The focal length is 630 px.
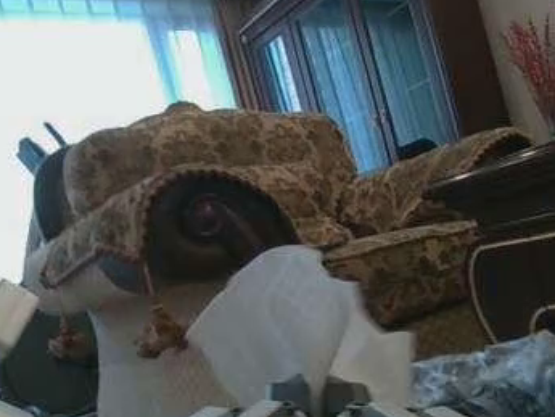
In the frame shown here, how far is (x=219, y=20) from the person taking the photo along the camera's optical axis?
4.388 meters

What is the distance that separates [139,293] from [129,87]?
9.525ft

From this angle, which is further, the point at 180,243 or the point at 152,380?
the point at 152,380

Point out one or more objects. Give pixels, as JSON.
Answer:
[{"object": "crumpled white napkin", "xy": [288, 321]}]

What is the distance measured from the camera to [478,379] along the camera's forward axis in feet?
1.138

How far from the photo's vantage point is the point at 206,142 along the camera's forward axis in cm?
192.4

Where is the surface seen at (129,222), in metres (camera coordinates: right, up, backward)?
(-0.261, -0.027, -1.116)

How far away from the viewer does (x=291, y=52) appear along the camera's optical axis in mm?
3882

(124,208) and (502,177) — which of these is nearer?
(502,177)

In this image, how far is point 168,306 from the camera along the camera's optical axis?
112.1cm

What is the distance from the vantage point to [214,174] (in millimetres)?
1172

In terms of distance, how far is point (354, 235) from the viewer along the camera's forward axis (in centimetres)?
197.1

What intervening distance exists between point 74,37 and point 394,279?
124.11 inches

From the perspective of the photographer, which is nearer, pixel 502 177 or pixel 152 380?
pixel 502 177

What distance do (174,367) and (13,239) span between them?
2302 mm

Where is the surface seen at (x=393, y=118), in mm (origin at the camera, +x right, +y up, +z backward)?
(613, 472, -3361)

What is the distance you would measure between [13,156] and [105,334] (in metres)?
2.195

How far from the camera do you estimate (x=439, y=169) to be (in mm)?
1753
